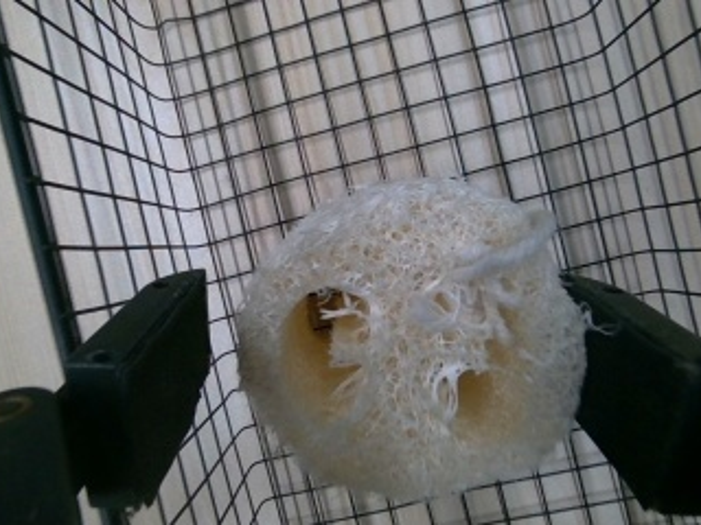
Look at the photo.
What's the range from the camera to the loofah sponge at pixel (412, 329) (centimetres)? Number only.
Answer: 8.1
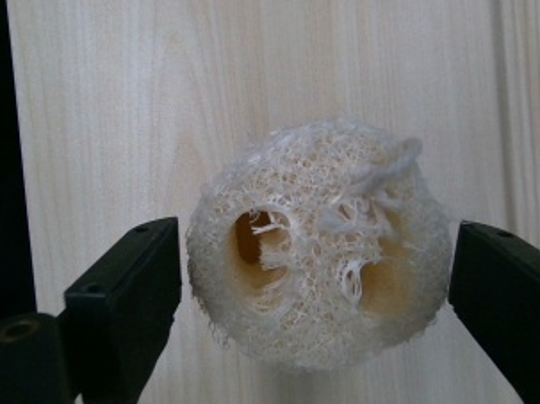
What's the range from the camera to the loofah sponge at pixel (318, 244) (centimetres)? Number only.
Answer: 8.9
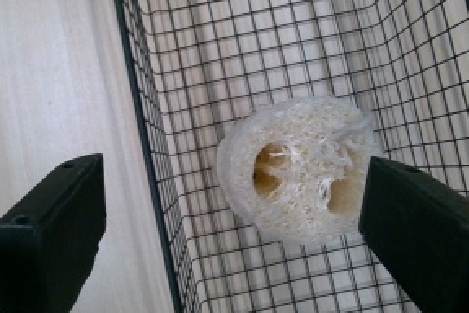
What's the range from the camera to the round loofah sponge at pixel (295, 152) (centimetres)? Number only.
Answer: 14.1
